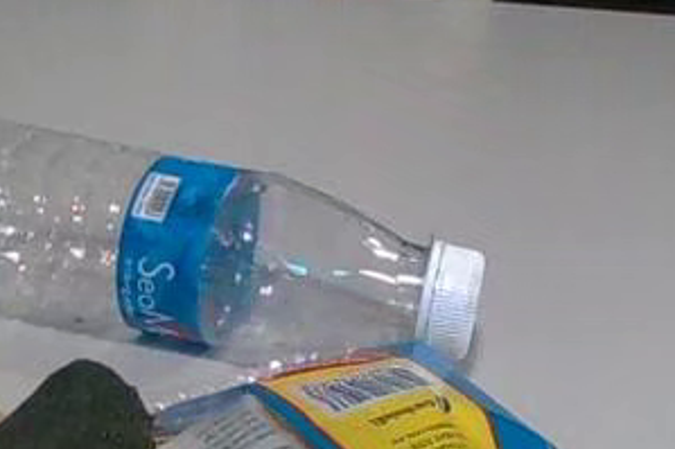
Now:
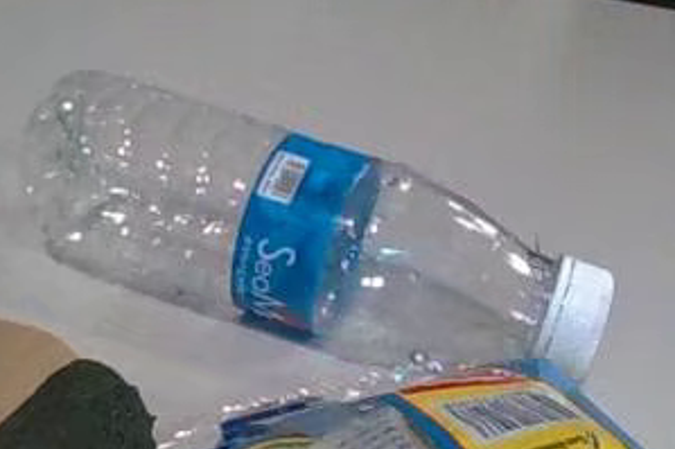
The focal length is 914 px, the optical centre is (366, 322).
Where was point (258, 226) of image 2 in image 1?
[136, 246]
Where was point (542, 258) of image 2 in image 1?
[413, 245]
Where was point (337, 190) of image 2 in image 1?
[208, 203]
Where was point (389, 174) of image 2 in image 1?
[258, 183]
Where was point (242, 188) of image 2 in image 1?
[117, 211]
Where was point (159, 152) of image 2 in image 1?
[35, 186]
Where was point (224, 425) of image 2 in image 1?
hidden
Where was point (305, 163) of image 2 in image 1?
[177, 181]
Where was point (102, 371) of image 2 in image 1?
on the gripper
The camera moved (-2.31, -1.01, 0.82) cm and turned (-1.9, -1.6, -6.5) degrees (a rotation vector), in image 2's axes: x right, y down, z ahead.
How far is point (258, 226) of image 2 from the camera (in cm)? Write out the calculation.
Match in image 1: (136, 246)
Lens distortion: small
Corrected for the turn = (136, 246) rotated by (1.9, 1.6, 6.5) degrees = (174, 192)
Parallax in x = 174 - 258 = -84 px
Pixels from centre = 174 - 366 = -192 px
Depth = (focal length * move right - pixels from centre * move ahead) / parallax = (914 * (-2.31) - (-192) * 0.82) / (-84) = (-2111.34 - (-157.44)) / (-84) = -1953.9 / (-84) = 23.3 cm
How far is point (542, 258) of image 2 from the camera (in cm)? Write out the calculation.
Match in image 1: (413, 245)
Lens distortion: small
Corrected for the turn = (413, 245) rotated by (1.9, 1.6, 6.5) degrees = (449, 222)
Parallax in x = 449 - 542 = -93 px
Pixels from centre = 449 - 366 = 83 px
Depth = (focal length * move right - pixels from centre * move ahead) / parallax = (914 * (-2.31) - 83 * 0.82) / (-93) = (-2111.34 - 68.06) / (-93) = -2179.4 / (-93) = 23.4 cm
